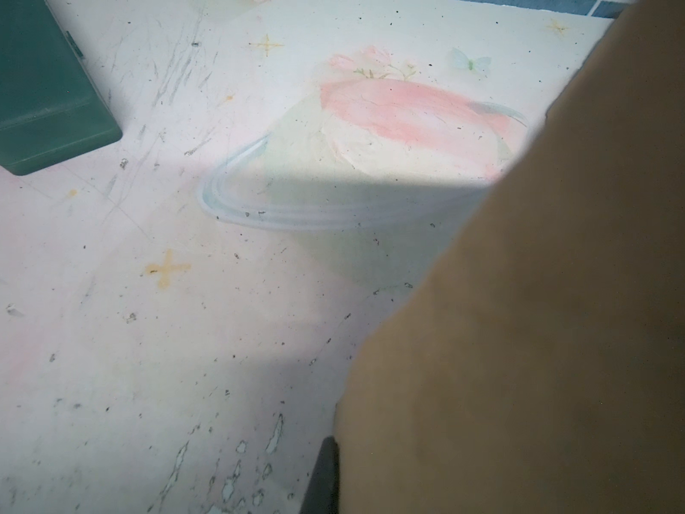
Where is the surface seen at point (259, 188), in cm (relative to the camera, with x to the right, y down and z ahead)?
(-5.8, -4.3, 20.2)

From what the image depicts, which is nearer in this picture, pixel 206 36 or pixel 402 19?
pixel 206 36

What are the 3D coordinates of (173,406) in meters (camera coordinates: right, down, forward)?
(-0.083, 0.068, 0.135)

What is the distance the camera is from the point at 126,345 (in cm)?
14.6

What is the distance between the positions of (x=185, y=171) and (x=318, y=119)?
10.8 centimetres

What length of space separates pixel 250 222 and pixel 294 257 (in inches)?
1.49

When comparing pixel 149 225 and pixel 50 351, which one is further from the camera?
pixel 149 225

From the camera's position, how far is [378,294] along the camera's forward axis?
6.83 inches

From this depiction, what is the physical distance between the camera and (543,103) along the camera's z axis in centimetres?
28.6

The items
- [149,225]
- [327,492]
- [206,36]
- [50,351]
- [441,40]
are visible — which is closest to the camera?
[327,492]

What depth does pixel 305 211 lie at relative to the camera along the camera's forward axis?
19.7 cm

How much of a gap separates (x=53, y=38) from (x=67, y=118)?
0.07 meters

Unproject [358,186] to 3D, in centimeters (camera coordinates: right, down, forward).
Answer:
(1.1, -4.6, 21.2)

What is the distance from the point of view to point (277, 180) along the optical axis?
20.7 cm

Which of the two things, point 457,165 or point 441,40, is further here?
point 441,40

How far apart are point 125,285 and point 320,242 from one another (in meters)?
0.11

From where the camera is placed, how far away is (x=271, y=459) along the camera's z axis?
0.13m

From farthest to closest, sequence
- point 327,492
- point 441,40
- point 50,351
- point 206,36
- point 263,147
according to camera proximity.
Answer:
point 441,40 → point 206,36 → point 263,147 → point 50,351 → point 327,492

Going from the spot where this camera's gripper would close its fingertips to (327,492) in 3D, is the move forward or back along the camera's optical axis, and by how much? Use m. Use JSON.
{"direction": "back", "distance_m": 0.025}

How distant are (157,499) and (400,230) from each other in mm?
185

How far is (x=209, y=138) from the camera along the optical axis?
21.9 cm

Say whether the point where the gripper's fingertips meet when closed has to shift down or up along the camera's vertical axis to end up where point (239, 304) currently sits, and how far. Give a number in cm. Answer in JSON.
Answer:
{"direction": "up", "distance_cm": 3.3}

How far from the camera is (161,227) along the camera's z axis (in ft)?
0.59

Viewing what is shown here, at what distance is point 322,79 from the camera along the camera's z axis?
0.869ft

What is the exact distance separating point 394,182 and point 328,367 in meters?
0.13

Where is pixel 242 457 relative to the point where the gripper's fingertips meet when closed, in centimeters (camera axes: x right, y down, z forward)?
(-4.5, 2.9, 3.8)

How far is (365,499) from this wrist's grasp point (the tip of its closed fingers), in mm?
29
